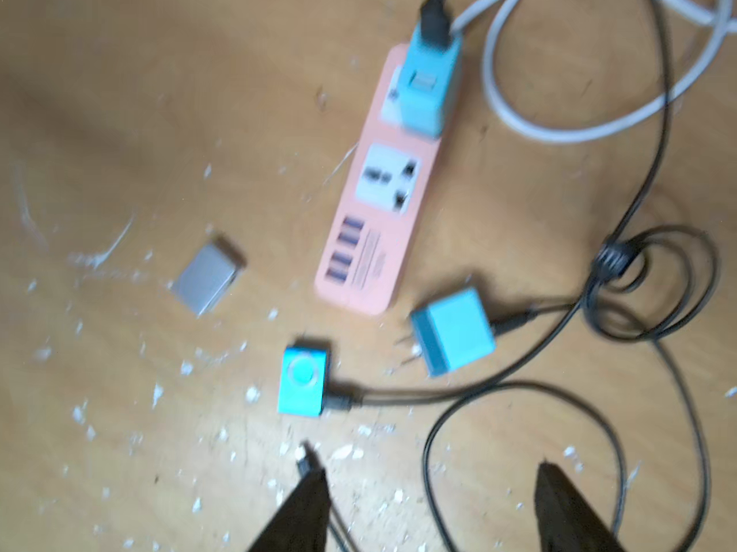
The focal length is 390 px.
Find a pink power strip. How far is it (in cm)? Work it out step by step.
Position in the image: (393, 160)
Opposite edges: (349, 168), (425, 191)
Apparent size = √((425 − 349)² + (191 − 168)²) = 79 px
Actual size ≈ 4.9 cm
Depth = focal length × actual size ÷ apparent size = 390 × 4.9 ÷ 79 = 24.2 cm
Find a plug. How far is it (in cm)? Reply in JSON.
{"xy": [428, 83], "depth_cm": 19.3}
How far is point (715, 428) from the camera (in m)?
0.25
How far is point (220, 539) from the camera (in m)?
0.26
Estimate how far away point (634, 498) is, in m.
0.25
